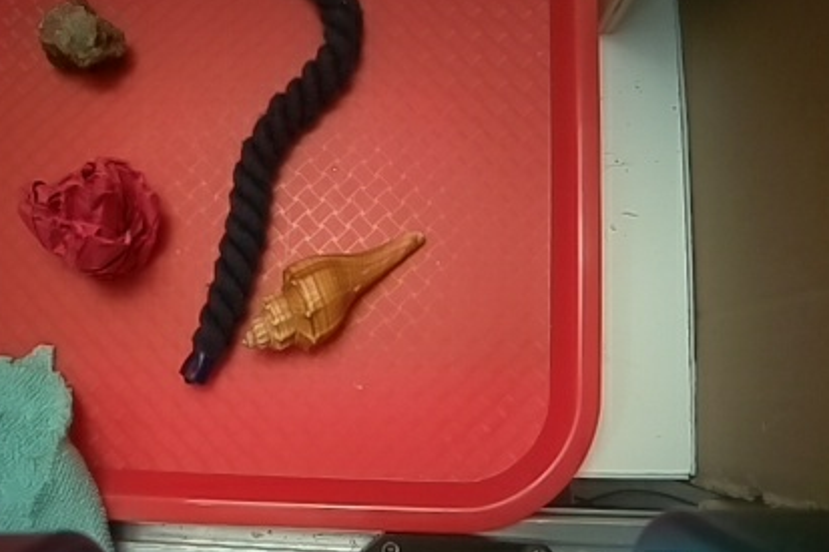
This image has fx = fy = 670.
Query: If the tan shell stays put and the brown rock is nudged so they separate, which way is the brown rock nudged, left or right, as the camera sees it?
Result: left
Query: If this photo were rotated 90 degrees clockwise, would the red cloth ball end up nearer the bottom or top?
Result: top
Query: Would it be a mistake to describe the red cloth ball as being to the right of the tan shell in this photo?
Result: yes
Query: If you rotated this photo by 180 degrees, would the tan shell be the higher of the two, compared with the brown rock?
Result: yes
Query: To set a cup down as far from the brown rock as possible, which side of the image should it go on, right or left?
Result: right
